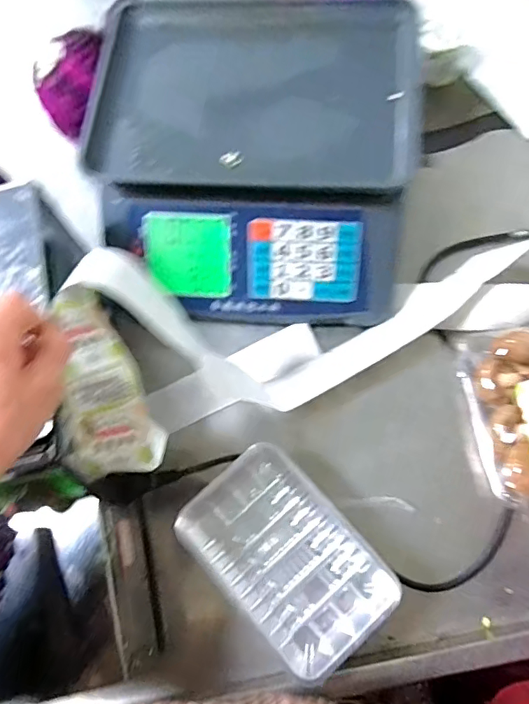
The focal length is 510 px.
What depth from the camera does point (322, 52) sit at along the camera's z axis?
55.9cm

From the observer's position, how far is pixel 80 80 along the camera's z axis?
23.84 inches

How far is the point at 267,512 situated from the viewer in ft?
1.508

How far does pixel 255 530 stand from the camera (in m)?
0.455

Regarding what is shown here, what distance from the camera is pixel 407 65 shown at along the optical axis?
53.2 centimetres

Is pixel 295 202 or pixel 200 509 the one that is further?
pixel 295 202

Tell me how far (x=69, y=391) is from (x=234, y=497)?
18.7cm

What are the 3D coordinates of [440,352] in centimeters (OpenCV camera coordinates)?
(19.1, 0.1, 54.5)

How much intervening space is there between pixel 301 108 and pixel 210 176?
122 mm

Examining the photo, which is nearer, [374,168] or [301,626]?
[301,626]

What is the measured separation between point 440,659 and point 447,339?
0.308m

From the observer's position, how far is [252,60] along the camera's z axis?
56.5 cm

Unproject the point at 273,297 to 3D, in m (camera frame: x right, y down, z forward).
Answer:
(0.010, -0.058, 0.551)

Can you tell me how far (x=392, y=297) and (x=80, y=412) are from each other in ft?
1.150

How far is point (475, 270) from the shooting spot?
21.16 inches

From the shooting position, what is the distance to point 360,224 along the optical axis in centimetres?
51.5

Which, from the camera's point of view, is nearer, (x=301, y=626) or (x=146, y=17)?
(x=301, y=626)

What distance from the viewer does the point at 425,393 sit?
0.543 m

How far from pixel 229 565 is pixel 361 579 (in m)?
0.116

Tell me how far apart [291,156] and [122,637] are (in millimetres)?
467

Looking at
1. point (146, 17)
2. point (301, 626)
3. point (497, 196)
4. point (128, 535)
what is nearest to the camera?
point (301, 626)

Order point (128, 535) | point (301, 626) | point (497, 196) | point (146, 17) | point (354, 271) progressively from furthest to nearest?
point (497, 196) → point (146, 17) → point (354, 271) → point (128, 535) → point (301, 626)

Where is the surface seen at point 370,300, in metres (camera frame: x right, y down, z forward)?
(0.113, -0.055, 0.541)
